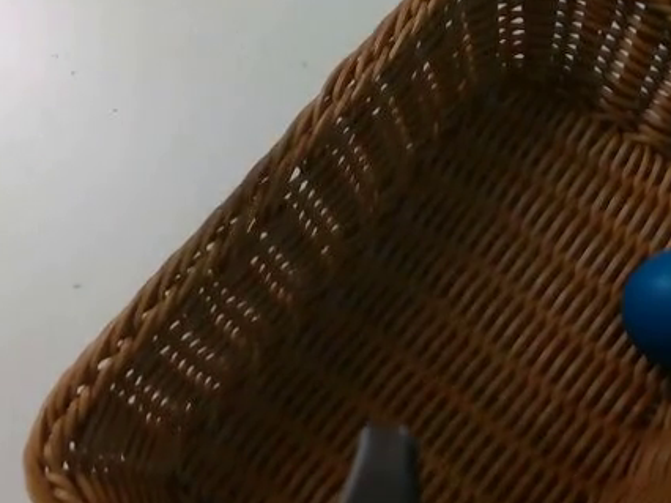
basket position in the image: 303,306
